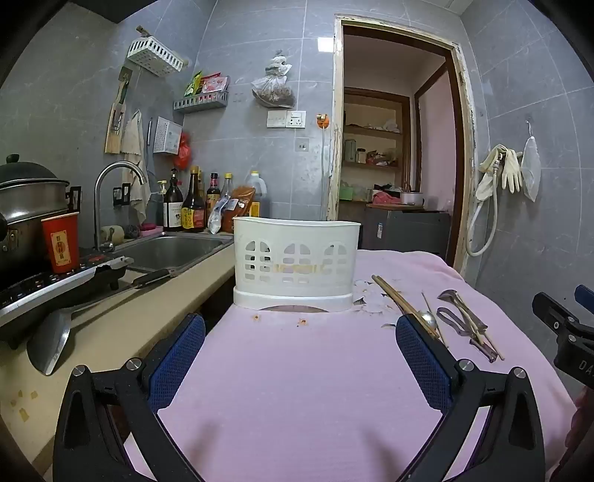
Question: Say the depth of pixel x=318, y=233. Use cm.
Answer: Approximately 30.3 cm

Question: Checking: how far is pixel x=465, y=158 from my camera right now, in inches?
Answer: Approximately 34.3 in

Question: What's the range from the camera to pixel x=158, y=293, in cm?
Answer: Approximately 31.9 cm

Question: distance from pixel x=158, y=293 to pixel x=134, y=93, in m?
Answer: Approximately 0.809 m

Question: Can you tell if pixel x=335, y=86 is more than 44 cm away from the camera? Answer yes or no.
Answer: Yes

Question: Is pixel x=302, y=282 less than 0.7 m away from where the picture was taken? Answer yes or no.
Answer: Yes

